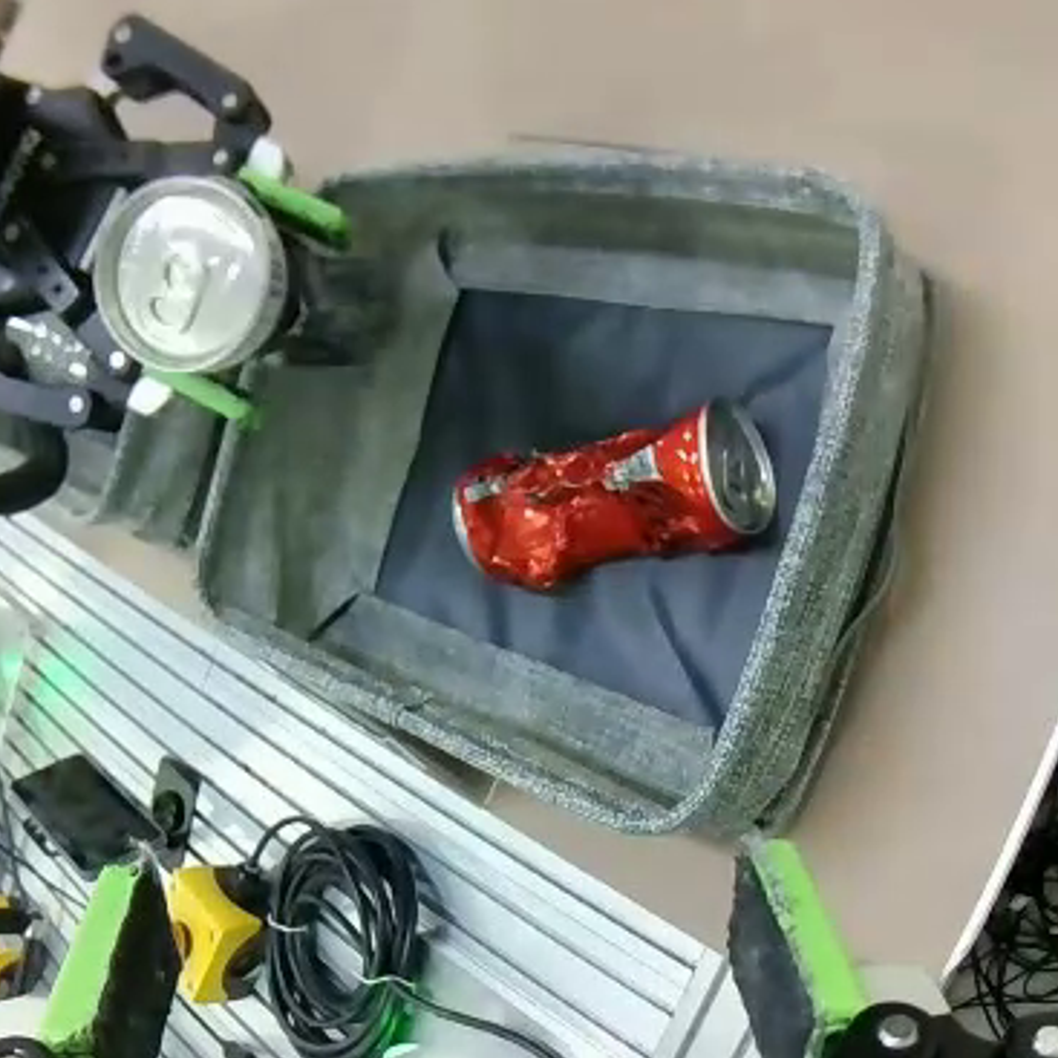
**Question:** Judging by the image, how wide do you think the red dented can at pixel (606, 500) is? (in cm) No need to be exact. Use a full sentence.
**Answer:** The span of the red dented can at pixel (606, 500) from edge to edge is 5 cm.

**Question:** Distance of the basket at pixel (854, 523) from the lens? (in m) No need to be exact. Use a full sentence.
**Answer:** Along the camera's viewing axis, the basket at pixel (854, 523) is 0.32 m out.

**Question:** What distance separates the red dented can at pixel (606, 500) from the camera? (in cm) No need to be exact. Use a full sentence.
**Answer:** Seen from the camera, the red dented can at pixel (606, 500) lies at a depth of 40 cm.

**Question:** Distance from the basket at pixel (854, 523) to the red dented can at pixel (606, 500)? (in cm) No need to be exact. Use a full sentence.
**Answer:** The segment joining the red dented can at pixel (606, 500) and the basket at pixel (854, 523) has a length of 11 cm.

